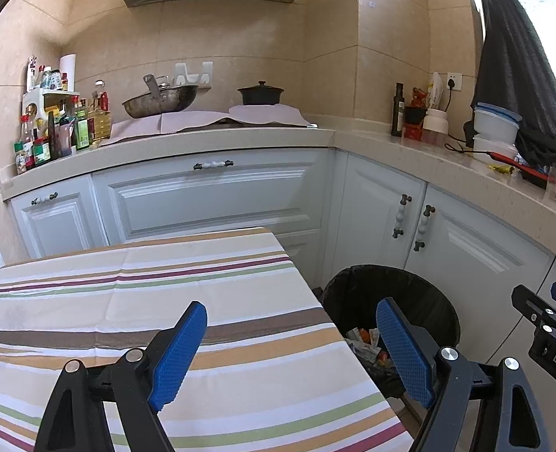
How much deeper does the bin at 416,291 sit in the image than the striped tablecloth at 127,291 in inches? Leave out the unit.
5.7

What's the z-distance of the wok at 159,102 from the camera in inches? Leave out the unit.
28.3

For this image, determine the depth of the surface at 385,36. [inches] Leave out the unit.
28.4

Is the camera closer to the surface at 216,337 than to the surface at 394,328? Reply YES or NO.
NO

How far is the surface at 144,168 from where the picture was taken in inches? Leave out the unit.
24.9

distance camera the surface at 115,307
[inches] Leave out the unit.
11.1

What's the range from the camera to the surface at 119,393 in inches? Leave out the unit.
1.9

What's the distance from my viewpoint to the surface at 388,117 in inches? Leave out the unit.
35.2

